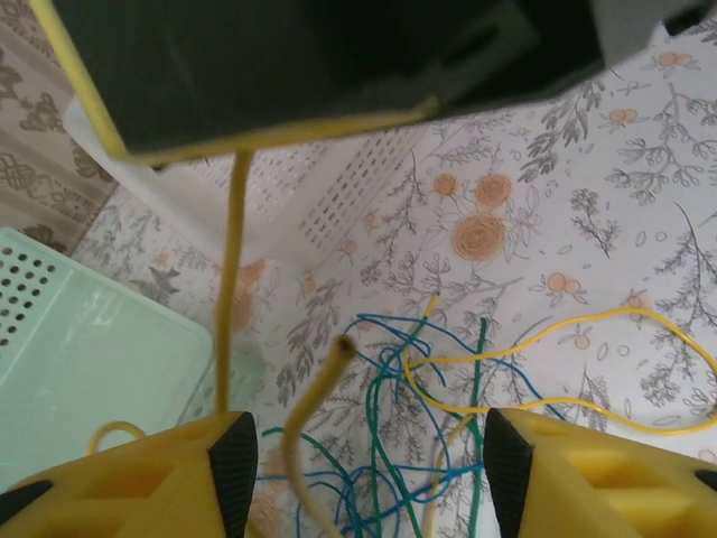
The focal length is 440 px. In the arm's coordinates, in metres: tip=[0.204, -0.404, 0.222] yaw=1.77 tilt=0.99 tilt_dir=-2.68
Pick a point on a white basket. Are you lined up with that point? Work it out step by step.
White basket: at (309, 191)
Spot straight below the gripper: (495, 473)
Offset right in the picture: about -0.073 m
Offset up in the picture: about 0.153 m
Picture right, in the arm's axes = (cos(yaw), sin(yaw)) = (cos(1.77), sin(1.77)) = (-0.198, 0.980)
Picture up, in the arm's axes = (-sin(yaw), cos(yaw)) = (-0.980, -0.198)
Move = offset right * picture right + offset up * picture up = -0.073 * (-0.198, 0.980) + 0.153 * (-0.980, -0.198) = (-0.135, -0.102) m
New position = tip + move = (0.204, -0.404) + (-0.135, -0.102) = (0.069, -0.506) m
Length of the move = sqrt((-0.135)^2 + (-0.102)^2) = 0.169 m
Lined up (within 0.02 m)? 0.169 >= 0.02, so no
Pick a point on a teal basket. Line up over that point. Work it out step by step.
Teal basket: at (93, 353)
Spot straight below the gripper: (495, 473)
Offset right in the picture: about -0.371 m
Offset up in the picture: about 0.116 m
Picture right, in the arm's axes = (cos(yaw), sin(yaw)) = (cos(1.77), sin(1.77)) = (-0.198, 0.980)
Picture up, in the arm's axes = (-sin(yaw), cos(yaw)) = (-0.980, -0.198)
Move = offset right * picture right + offset up * picture up = -0.371 * (-0.198, 0.980) + 0.116 * (-0.980, -0.198) = (-0.040, -0.387) m
New position = tip + move = (0.204, -0.404) + (-0.040, -0.387) = (0.164, -0.791) m
Length of the move = sqrt((-0.040)^2 + (-0.387)^2) = 0.389 m
Lined up to begin with (within 0.02 m)? 0.389 >= 0.02, so no
